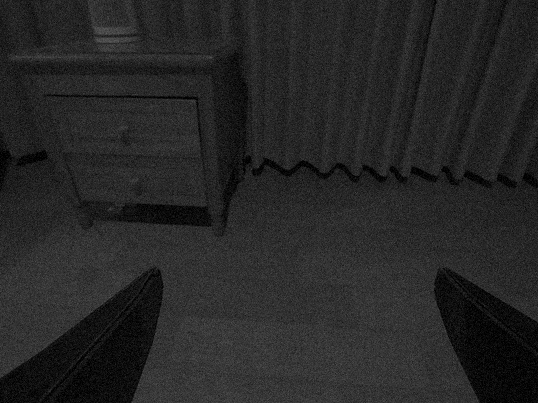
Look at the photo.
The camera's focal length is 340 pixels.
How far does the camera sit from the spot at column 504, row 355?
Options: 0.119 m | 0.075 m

0.075 m

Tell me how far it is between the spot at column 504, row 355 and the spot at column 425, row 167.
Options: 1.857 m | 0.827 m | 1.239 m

1.239 m

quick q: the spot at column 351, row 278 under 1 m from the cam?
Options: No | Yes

Yes

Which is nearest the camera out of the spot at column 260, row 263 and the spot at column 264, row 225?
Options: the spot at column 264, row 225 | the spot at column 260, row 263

the spot at column 260, row 263

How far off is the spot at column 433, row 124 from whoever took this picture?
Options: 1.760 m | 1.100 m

1.100 m

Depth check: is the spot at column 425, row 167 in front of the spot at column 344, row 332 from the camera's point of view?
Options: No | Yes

No

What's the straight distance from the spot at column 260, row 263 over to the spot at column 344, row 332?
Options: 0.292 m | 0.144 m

0.292 m

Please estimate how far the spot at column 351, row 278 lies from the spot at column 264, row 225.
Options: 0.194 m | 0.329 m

0.329 m

